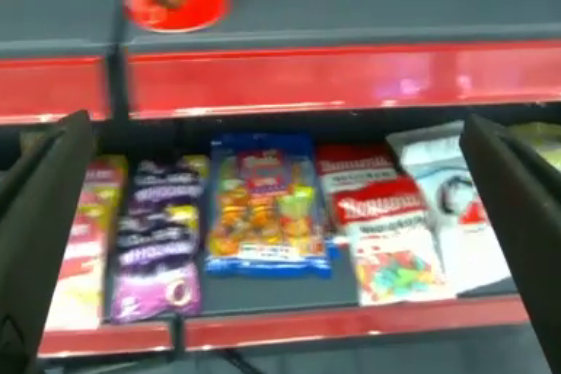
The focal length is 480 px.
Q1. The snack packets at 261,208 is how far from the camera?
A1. around 64.8 centimetres

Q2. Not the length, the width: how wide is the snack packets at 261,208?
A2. around 15.6 centimetres

